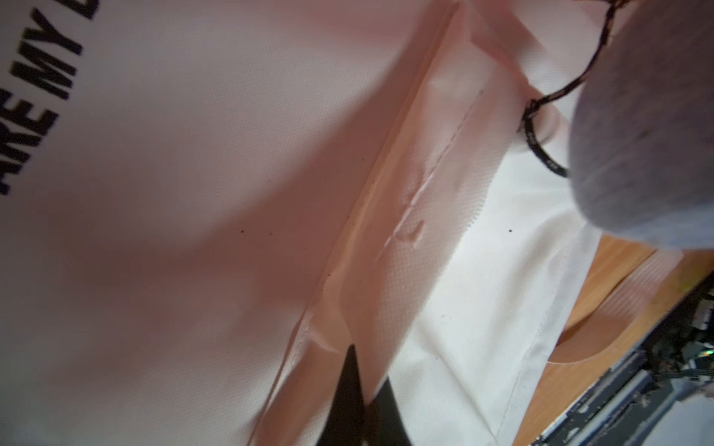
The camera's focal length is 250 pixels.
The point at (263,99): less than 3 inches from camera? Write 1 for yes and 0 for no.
0
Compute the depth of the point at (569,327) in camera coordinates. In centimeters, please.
26.8 centimeters
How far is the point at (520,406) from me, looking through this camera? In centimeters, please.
25.6 centimeters
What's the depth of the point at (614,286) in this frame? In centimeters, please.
27.8 centimeters
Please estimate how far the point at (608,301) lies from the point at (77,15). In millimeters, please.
469 millimeters
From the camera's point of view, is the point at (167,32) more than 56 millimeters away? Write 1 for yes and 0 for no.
1
